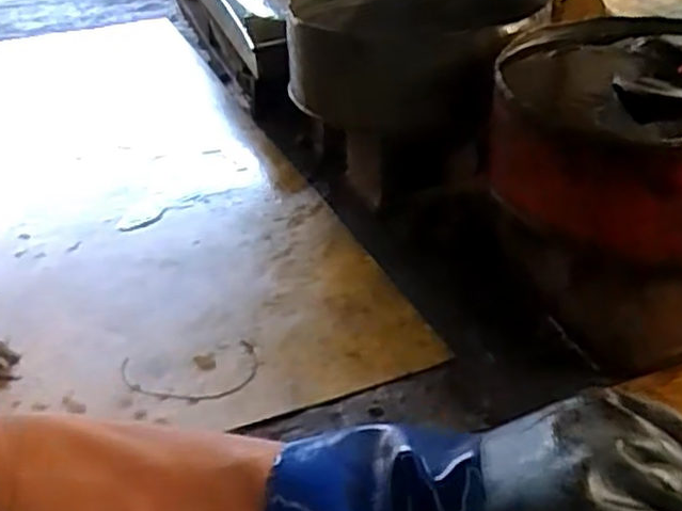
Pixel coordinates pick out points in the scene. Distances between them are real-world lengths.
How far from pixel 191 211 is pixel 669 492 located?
1.30m

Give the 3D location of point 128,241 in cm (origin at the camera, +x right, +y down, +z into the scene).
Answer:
(-39.9, -2.8, 149.4)

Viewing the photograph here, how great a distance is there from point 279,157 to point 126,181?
33.2 cm

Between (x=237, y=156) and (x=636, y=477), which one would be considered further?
(x=237, y=156)

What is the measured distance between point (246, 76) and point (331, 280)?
0.74 m

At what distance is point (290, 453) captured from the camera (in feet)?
1.34

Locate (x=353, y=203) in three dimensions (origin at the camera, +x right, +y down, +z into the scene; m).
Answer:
(0.023, -0.105, 1.563)

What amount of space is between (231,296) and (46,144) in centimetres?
69.8

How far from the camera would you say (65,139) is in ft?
5.81

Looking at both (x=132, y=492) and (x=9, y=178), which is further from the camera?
(x=9, y=178)

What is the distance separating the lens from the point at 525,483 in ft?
1.14

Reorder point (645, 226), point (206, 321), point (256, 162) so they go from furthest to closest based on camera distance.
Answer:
1. point (256, 162)
2. point (206, 321)
3. point (645, 226)

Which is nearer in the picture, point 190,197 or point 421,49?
point 421,49

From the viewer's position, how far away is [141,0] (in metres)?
2.28

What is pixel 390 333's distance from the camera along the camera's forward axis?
49.95 inches

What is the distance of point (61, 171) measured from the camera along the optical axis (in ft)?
5.63

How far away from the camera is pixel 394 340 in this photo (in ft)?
4.11

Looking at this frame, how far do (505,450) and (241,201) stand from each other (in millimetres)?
1269

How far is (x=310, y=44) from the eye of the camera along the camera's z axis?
1.46m

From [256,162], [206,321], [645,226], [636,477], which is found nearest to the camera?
[636,477]

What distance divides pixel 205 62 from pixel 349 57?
2.293 feet

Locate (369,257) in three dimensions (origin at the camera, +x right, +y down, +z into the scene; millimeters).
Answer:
(50, 0, 1445)

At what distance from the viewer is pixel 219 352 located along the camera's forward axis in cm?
125.3
